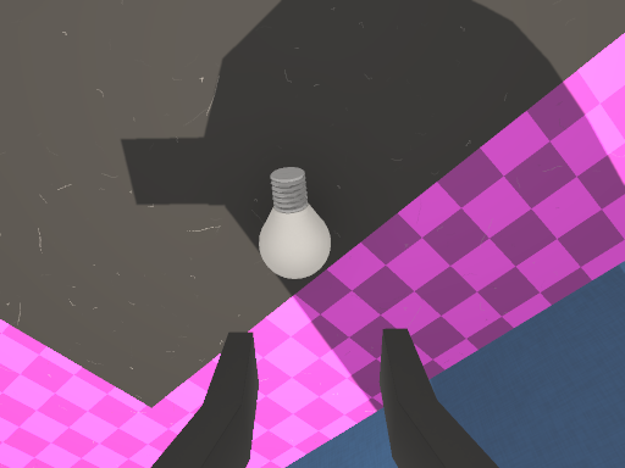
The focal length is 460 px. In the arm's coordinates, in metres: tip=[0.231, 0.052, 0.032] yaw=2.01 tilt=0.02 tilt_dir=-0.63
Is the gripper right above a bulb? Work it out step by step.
Bulb: at (293, 228)
Spot straight below the gripper: (319, 189)
Error right in the image ≈ -0.010 m
Error up in the image ≈ -0.005 m
Image right, in the arm's axes = (cos(yaw), sin(yaw)) = (cos(2.01), sin(2.01)) = (-0.425, 0.905)
Image up, in the arm's axes = (-sin(yaw), cos(yaw)) = (-0.905, -0.425)
Move = error right · image right + error up · image up = -0.010 · (-0.425, 0.905) + (-0.005) · (-0.905, -0.425) = (0.009, -0.007) m
Target = tip + move = (0.231, 0.052) + (0.009, -0.007) = (0.240, 0.045) m
Distance to move = √(0.009² + (-0.007)²) = 0.011 m
Lined up (within 0.02 m)? 0.011 < 0.02, so yes
